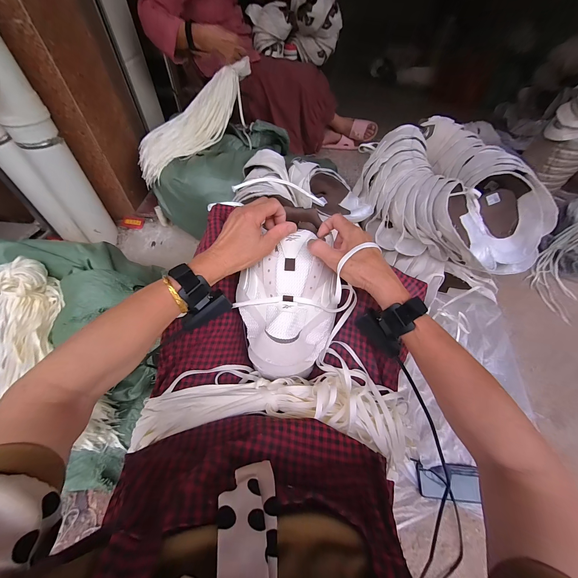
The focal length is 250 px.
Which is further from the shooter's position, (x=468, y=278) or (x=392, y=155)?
(x=468, y=278)

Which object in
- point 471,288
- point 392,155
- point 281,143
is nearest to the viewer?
point 392,155

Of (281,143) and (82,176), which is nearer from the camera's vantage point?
(82,176)

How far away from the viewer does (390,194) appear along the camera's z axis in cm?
64.6

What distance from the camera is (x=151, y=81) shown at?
1.075 metres

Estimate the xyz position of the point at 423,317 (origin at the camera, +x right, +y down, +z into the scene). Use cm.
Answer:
(15.5, 3.2, 28.6)

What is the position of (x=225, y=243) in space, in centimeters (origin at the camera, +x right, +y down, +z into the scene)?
(-8.6, -6.2, 33.5)

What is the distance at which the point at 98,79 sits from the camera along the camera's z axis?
2.600 feet

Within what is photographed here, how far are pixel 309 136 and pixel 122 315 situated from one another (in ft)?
3.974

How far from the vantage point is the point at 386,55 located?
79.76 inches

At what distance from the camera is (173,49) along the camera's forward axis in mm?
811

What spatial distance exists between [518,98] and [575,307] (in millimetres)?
1507

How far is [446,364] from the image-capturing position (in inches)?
10.42

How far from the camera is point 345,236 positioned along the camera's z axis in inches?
13.55

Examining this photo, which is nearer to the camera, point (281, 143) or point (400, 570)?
point (400, 570)

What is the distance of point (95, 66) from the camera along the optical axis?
0.774m

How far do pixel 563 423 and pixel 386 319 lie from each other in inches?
32.42

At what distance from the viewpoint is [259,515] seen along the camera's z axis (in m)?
0.188

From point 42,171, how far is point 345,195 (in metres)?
0.934

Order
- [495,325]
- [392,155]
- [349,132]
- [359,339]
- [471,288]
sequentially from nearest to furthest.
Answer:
1. [359,339]
2. [392,155]
3. [471,288]
4. [495,325]
5. [349,132]

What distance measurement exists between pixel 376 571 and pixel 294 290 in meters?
0.277

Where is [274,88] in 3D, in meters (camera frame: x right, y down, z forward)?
(-0.064, -0.861, 1.071)

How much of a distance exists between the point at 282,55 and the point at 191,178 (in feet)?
2.691
